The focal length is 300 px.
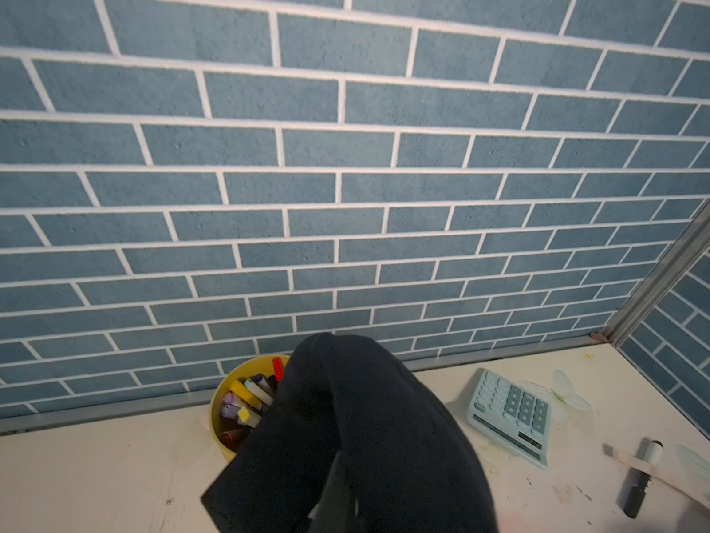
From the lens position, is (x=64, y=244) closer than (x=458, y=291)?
Yes

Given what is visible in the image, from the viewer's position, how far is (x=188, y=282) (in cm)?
39.2

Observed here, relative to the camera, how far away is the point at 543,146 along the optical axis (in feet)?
1.249

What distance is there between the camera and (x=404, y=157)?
13.83 inches

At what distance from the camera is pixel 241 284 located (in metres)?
0.411

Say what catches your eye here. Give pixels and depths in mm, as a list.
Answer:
- calculator [510,415]: 466 mm
- yellow cup [219,415]: 329 mm
- pen [638,475]: 423 mm

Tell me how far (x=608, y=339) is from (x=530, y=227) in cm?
43.9

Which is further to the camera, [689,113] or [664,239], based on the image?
[664,239]

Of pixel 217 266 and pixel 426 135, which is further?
pixel 217 266

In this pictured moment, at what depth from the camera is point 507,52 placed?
1.026 feet

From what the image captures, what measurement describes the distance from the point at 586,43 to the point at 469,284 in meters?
0.310

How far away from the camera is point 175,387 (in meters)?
0.500

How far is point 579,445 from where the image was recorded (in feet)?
1.498

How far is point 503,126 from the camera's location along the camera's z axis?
0.355 m

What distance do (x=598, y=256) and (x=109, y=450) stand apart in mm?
832

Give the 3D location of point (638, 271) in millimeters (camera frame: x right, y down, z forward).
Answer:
(561, 9, 573)

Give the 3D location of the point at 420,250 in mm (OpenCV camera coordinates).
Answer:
(96, -19, 432)

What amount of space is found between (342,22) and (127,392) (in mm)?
569
